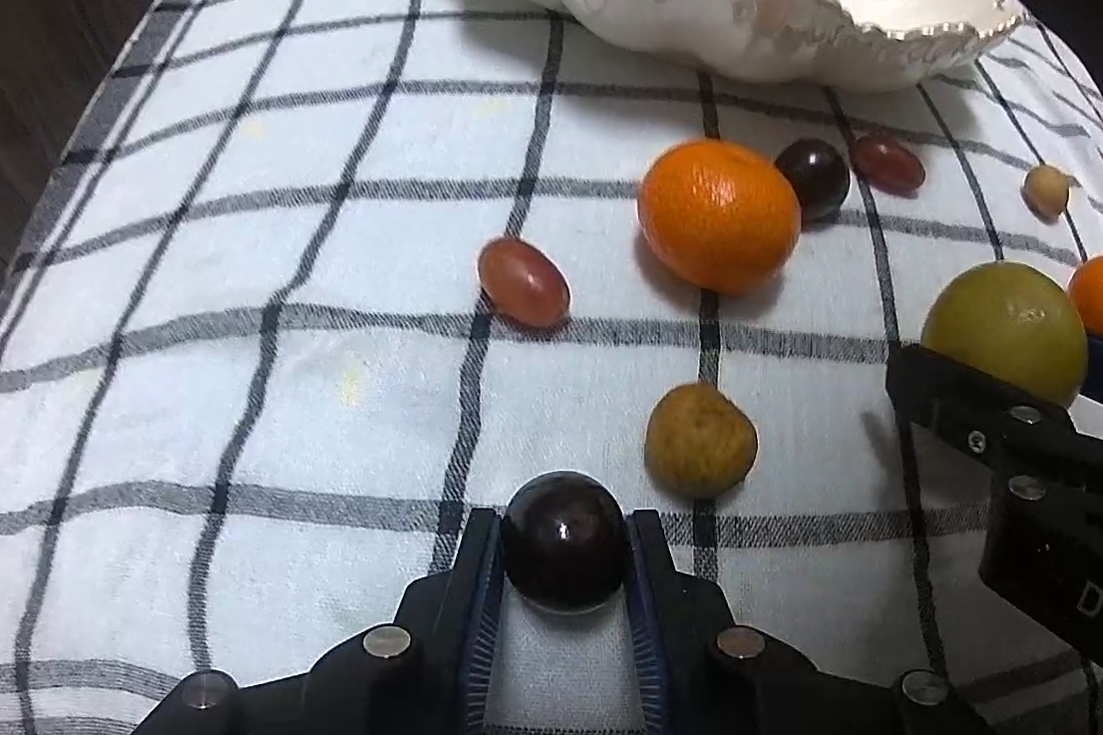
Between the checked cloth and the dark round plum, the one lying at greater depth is the checked cloth.
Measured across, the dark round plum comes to 22 mm.
